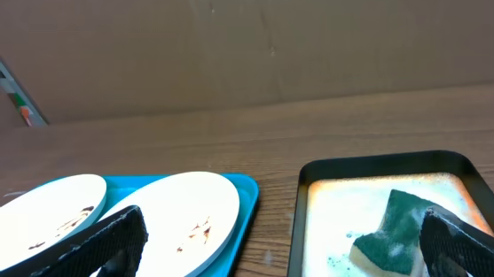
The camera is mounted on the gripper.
Operator: Give me the fingertip distance to the sponge at [390, 233]. I need it in inches. No need to be exact.
Robot: 8 inches
